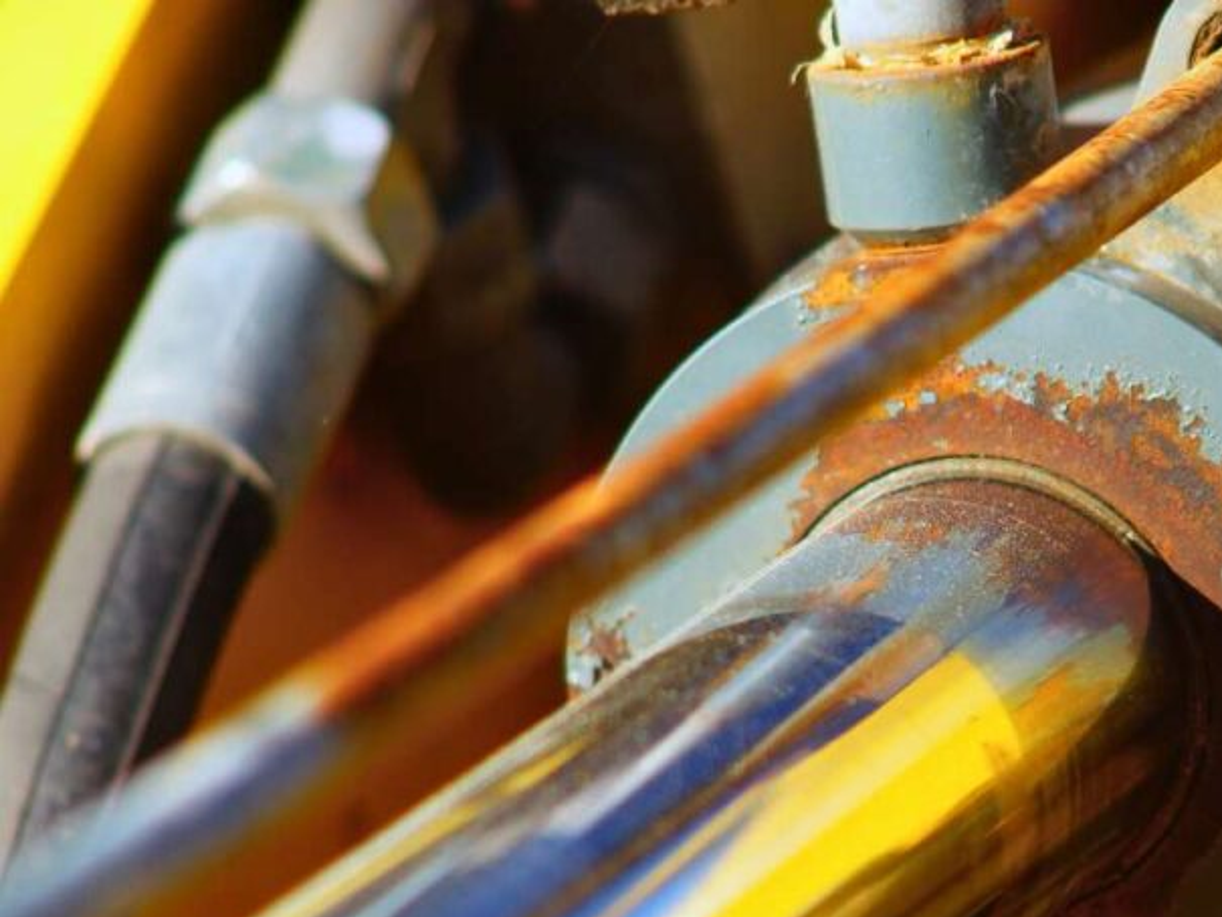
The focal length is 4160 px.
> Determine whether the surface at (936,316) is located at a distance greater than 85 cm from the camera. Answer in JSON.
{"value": false}
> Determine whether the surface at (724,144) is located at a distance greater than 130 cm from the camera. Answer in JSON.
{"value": false}
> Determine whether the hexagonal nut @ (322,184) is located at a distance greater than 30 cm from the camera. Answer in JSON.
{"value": true}
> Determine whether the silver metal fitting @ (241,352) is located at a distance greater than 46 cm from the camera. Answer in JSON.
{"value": true}
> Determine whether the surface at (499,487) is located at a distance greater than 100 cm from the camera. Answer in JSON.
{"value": false}
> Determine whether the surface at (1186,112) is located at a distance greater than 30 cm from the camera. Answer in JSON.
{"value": true}
